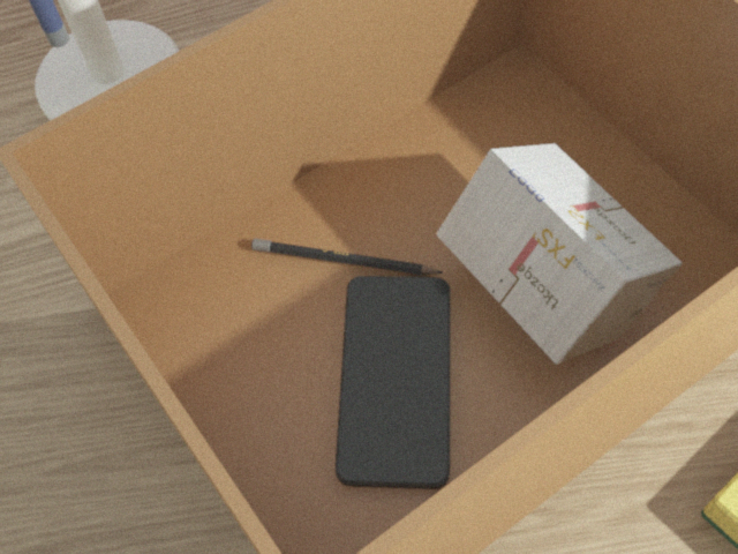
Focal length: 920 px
Tell me if the box at (555, 249) is nearer to the camera than 24 cm. (yes/no)
no
What depth does the camera see point (714, 221) at in centimeters? A rough figure will do.
~65 cm
Find the distance between the pencil at (341, 257) and the camera. Measure in centimeters. A rough figure will do.
~64 cm
camera to point (487, 188) distance pls
Measure in centimeters. A rough figure will do.
~57 cm
Depth to the phone at (394, 383), please. Measure in centimeters. A rough figure will do.
~59 cm
distance from camera to point (308, 477) in centimeters? A rough figure will do.
~57 cm
Let me know the depth of point (218, 210). Measure in centimeters. A rough figure will do.
~65 cm
